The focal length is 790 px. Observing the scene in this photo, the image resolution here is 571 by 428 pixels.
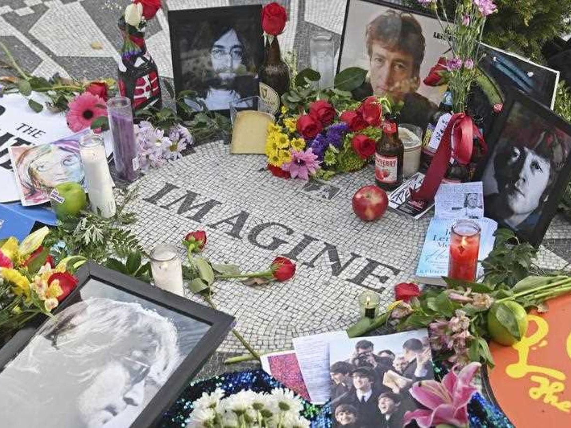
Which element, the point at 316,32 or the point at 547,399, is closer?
the point at 547,399

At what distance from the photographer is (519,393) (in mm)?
1518

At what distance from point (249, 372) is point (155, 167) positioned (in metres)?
0.83

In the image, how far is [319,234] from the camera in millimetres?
1971

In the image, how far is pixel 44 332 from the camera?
1475mm

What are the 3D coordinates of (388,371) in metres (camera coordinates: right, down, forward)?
(0.20, 0.30, 1.52)

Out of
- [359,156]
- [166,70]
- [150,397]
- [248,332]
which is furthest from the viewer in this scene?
[166,70]

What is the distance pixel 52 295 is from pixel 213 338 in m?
0.31

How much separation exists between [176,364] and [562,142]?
3.27 feet

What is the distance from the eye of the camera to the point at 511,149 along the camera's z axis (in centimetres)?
192

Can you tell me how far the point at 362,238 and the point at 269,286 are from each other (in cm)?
29

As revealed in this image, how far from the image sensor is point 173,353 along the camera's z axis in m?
1.45

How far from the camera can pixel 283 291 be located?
179 centimetres

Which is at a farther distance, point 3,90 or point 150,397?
point 3,90

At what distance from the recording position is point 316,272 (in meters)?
1.85

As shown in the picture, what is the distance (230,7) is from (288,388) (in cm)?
123

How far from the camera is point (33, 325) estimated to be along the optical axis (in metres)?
1.48

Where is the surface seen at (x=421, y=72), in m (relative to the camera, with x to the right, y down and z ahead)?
(0.38, -0.40, 2.22)

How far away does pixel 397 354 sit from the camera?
5.09 ft

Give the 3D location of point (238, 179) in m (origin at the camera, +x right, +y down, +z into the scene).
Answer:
(-0.13, -0.10, 2.17)

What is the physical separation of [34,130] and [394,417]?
1425 mm

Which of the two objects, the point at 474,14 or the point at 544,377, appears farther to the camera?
the point at 474,14

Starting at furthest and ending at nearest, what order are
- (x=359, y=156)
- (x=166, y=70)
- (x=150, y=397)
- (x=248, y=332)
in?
(x=166, y=70), (x=359, y=156), (x=248, y=332), (x=150, y=397)
